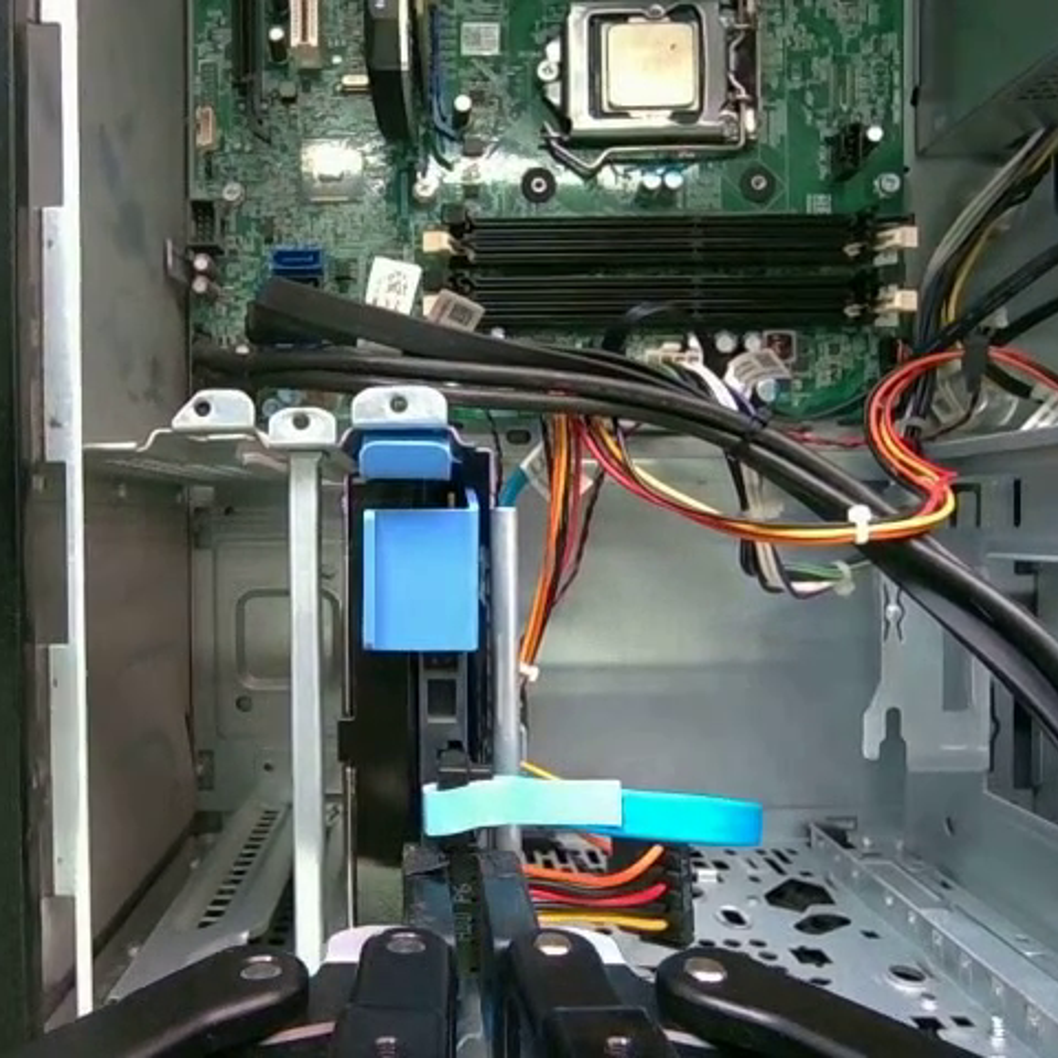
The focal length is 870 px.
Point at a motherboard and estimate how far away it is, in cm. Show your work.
Position in the image: (554, 164)
Endpoints: (192, 208), (904, 208)
Span in pixels = 904 − 192 = 712 px
Physical span ≈ 24.3 cm
Distance = focal length × physical span / span in pixels = 870 × 24.3 / 712 = 29.7 cm
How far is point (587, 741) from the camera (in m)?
0.316
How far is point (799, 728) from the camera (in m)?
0.315
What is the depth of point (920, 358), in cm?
27.0
